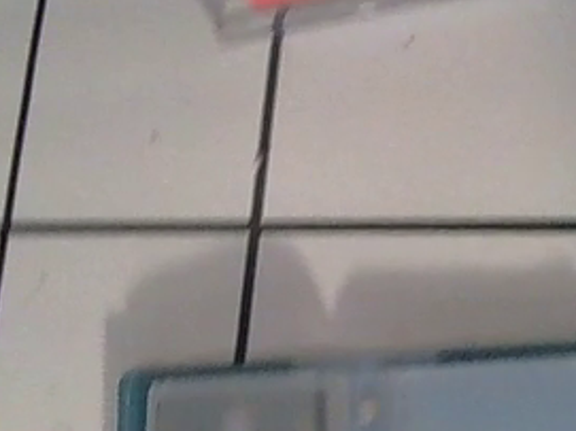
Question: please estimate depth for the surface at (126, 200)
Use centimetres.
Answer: It's about 28.4cm away.

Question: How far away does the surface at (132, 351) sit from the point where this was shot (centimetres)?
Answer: Around 26.6cm.

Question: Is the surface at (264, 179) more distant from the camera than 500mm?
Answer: No.

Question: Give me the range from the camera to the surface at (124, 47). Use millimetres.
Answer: Estimated at 302mm.

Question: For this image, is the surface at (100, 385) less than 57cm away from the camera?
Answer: Yes.

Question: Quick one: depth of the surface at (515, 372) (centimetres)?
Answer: That's 20.9cm.

